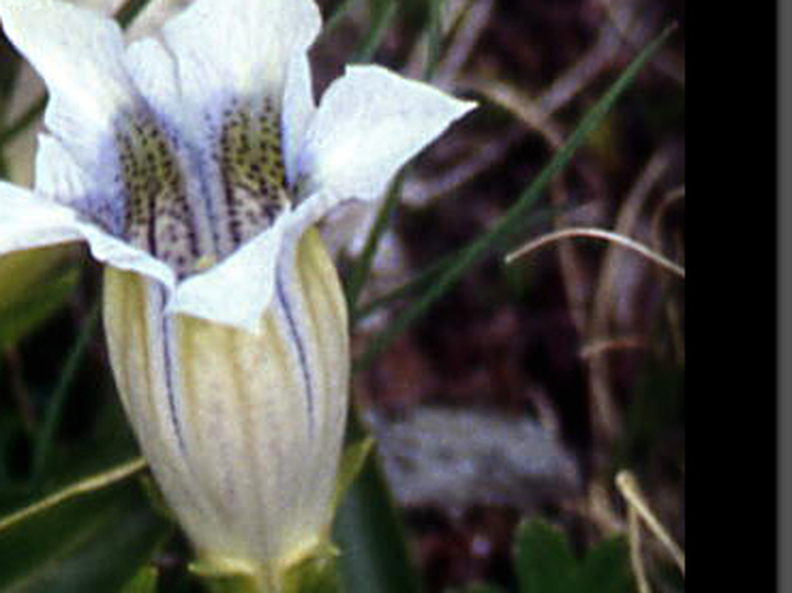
the point at x=501, y=292 z-depth: 251 millimeters.
the point at x=240, y=163 camera distance: 197 millimeters.
which farther the striped corolla tube near x=215, y=236 vs the point at x=660, y=435: The point at x=660, y=435.
farther from lens, the narrow green leaf near x=506, y=227 or the point at x=499, y=80: The point at x=499, y=80.
the flower petal near x=242, y=31 observed depth: 190 millimeters.
the narrow green leaf near x=506, y=227 to the flower petal near x=242, y=31 straight line: 29 millimeters.
